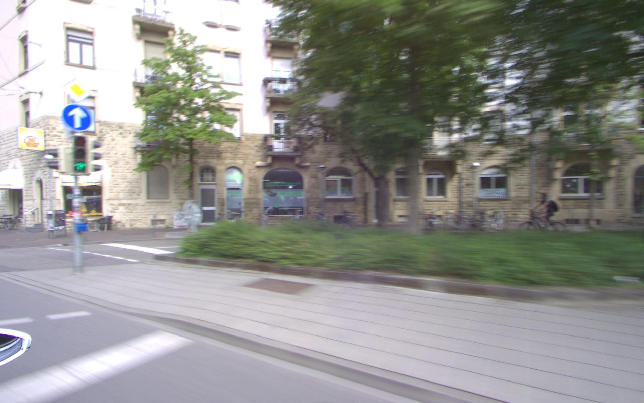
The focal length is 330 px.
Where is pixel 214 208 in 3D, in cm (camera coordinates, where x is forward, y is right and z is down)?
(2088, -686, 4)

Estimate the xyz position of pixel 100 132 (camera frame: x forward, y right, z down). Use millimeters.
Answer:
(18214, -12283, -3994)

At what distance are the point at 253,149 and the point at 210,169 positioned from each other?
2990mm

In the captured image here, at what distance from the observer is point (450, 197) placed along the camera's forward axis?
22.3m

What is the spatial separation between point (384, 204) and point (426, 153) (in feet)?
34.4

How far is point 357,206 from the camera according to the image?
73.0 feet

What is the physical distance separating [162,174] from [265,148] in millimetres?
6440

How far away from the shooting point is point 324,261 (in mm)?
6469

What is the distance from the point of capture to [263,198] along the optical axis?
21536 mm

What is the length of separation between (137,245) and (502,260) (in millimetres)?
12308

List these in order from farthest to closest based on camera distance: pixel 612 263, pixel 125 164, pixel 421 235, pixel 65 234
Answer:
pixel 125 164 → pixel 65 234 → pixel 421 235 → pixel 612 263

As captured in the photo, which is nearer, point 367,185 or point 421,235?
point 421,235

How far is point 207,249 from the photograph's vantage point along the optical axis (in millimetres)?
8186

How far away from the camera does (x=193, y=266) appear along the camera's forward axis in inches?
309

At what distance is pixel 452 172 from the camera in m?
22.3

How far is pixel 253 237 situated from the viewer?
7972 millimetres

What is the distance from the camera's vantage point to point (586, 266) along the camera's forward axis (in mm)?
4587

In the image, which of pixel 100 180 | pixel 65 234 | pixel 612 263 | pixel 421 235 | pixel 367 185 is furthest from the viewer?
pixel 367 185

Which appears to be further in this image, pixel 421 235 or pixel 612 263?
pixel 421 235

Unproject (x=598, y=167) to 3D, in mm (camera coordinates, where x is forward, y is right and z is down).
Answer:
(19903, 16709, -2362)

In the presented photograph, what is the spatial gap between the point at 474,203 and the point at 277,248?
1848cm

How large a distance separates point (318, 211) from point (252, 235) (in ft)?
33.9

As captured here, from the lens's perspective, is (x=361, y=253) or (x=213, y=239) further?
(x=213, y=239)
